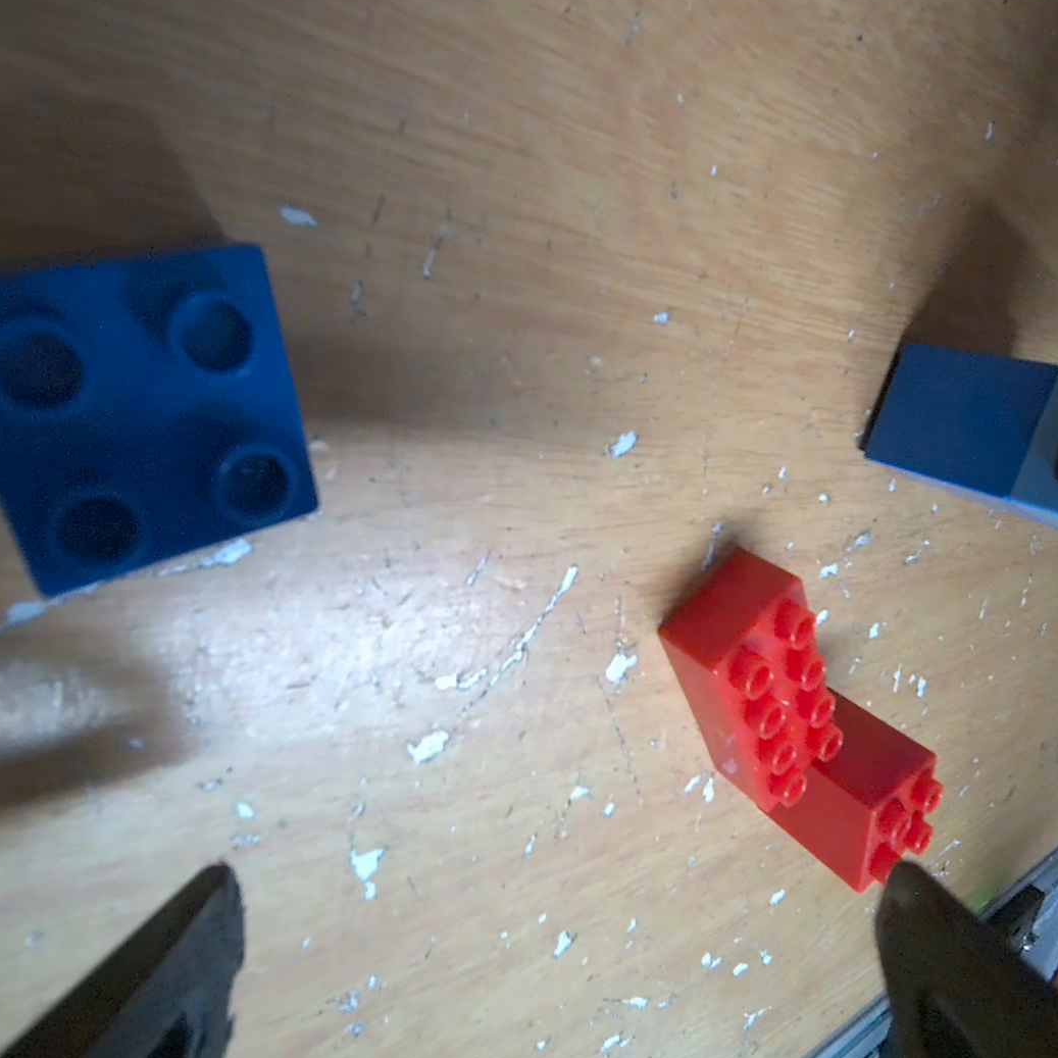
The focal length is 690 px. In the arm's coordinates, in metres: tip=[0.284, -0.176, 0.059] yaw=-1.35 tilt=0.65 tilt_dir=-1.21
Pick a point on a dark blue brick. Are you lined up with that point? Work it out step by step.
Dark blue brick: pixel (116, 369)
Spot straight below the gripper: (387, 703)
Gap right in the image ≈ -0.035 m
Gap up in the image ≈ 0.068 m
Image right, in the arm's axes = (cos(yaw), sin(yaw)) = (cos(-1.35), sin(-1.35)) = (0.219, -0.976)
Image up, in the arm's axes = (-sin(yaw), cos(yaw)) = (0.976, 0.219)
Move = gap right × image right + gap up × image up = -0.035 × (0.219, -0.976) + 0.068 × (0.976, 0.219) = (0.059, 0.049) m
Target = tip + move = (0.284, -0.176) + (0.059, 0.049) = (0.343, -0.127) m
Distance to move = √(0.059² + 0.049²) = 0.077 m
Lined up (within 0.02 m)? 0.077 ≥ 0.02, so no
